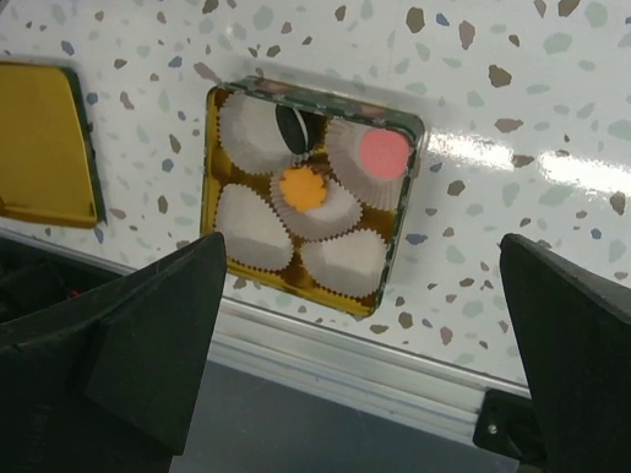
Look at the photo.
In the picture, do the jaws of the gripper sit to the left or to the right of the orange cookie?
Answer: right
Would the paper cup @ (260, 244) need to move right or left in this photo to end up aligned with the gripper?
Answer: right
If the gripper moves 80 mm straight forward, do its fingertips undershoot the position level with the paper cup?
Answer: yes
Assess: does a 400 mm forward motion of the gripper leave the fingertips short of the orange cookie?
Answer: no
